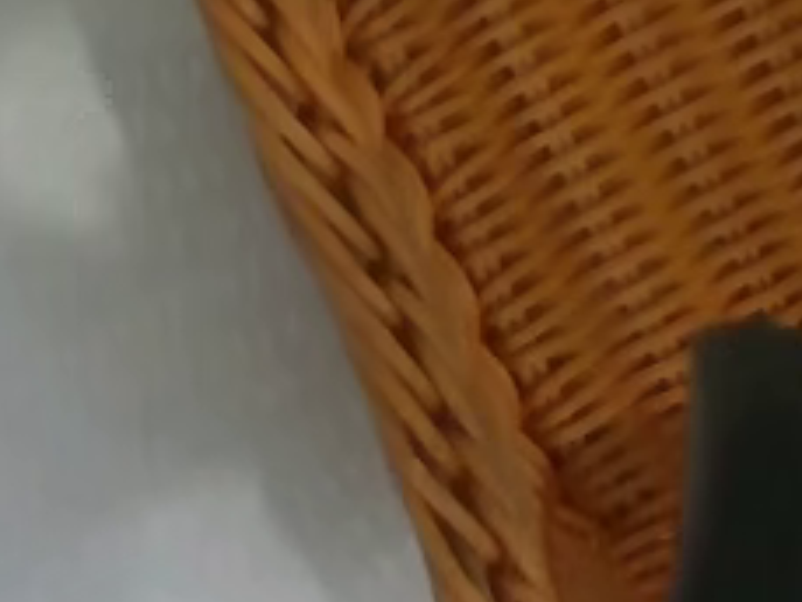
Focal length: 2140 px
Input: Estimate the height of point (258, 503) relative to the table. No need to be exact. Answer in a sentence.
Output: Relative to the table, the height of point (258, 503) is 0 cm.
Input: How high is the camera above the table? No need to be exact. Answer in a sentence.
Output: The lens's height over the table is 40 cm.
